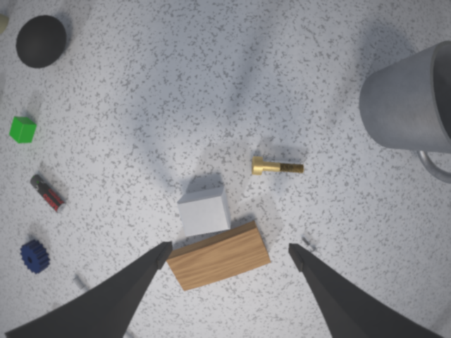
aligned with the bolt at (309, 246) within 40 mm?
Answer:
no
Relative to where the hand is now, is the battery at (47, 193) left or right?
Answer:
left
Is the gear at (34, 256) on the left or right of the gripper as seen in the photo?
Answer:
left
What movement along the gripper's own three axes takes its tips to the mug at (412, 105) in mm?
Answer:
right by 118, up by 93 and back by 21
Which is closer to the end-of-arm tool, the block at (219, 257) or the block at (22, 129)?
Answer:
block at (219, 257)
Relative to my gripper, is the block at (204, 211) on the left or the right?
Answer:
left
